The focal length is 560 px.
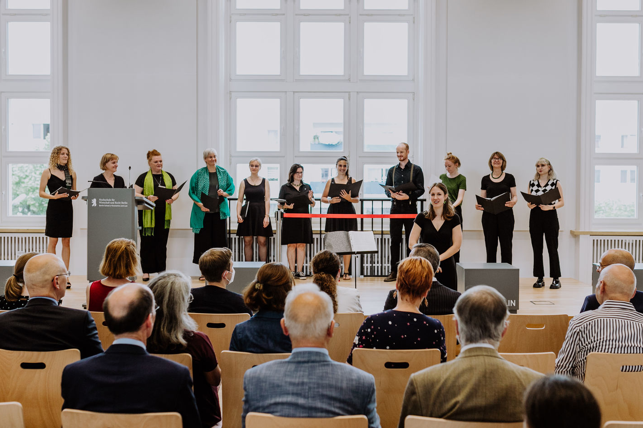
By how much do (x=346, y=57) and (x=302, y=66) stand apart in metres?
0.63

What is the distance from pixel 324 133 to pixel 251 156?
1086mm

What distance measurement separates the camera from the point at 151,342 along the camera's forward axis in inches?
85.7

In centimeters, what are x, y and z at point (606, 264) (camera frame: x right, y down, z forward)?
(166, 29, 328)

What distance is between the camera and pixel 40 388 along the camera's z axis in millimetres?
2059

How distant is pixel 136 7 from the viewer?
741 centimetres

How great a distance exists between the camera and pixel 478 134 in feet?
24.2

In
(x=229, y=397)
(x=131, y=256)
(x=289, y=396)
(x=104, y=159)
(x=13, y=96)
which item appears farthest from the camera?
(x=13, y=96)

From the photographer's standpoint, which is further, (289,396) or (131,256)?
(131,256)

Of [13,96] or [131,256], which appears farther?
[13,96]

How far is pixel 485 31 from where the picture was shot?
736 centimetres

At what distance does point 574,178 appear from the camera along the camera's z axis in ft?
24.2

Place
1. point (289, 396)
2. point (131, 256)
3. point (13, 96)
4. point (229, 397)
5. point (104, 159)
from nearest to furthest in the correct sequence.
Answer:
point (289, 396)
point (229, 397)
point (131, 256)
point (104, 159)
point (13, 96)

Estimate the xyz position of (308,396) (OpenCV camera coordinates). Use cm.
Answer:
(-4, 51, 158)

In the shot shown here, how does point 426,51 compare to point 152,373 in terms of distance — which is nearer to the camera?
point 152,373

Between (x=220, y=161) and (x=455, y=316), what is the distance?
244 inches

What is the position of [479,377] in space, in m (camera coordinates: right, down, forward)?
(0.45, 0.47, 1.62)

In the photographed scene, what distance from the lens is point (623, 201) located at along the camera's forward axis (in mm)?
7603

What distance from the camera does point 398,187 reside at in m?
6.58

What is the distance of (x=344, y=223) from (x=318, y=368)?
5189 millimetres

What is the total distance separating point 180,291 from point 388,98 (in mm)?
6174

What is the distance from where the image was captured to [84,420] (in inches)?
60.0

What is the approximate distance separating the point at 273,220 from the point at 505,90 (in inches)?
138
